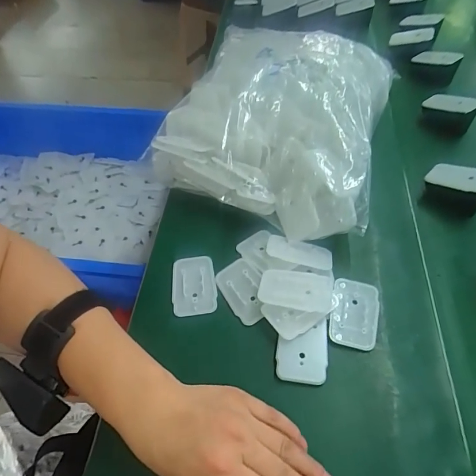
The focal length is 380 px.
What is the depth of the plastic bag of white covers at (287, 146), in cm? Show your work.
Edge pixels: (152, 140), (371, 139)
Real size ≈ 27.6 cm
Size in the image = sqrt((371 - 152)^2 + (140 - 139)^2) = 219 px
Depth = focal length * real size / size in the image = 380 * 27.6 / 219 = 47.9 cm
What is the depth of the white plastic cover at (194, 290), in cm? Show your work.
Edge pixels: (194, 257), (194, 315)
Real size ≈ 6.1 cm
Size in the image = 315 - 257 = 58 px
Depth = focal length * real size / size in the image = 380 * 6.1 / 58 = 40.0 cm
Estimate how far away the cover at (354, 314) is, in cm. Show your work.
Edge pixels: (354, 280), (354, 348)
Real size ≈ 6.4 cm
Size in the image = 348 - 280 = 68 px
Depth = focal length * real size / size in the image = 380 * 6.4 / 68 = 35.8 cm
